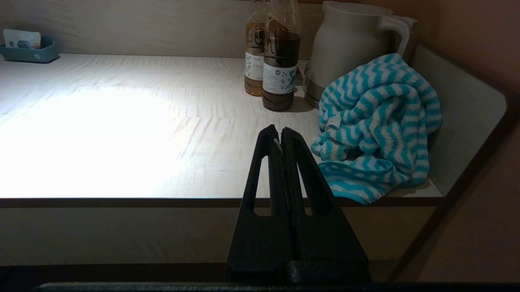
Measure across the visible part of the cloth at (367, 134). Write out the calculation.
Real span ≈ 17.7 cm
Endpoints: (320, 156), (439, 102)
Span in the image = √((439 − 320)² + (156 − 102)²) = 131 px
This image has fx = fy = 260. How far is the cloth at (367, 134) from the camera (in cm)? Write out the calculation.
Distance from the camera = focal length × real span ÷ span in the image = 260 × 17.7 ÷ 131 = 35.1 cm
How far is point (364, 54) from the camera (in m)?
0.45
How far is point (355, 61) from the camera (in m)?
0.46
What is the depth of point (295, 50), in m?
0.46
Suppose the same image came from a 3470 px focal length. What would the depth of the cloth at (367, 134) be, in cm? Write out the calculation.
Distance from the camera = focal length × real span ÷ span in the image = 3470 × 17.7 ÷ 131 = 468.8 cm
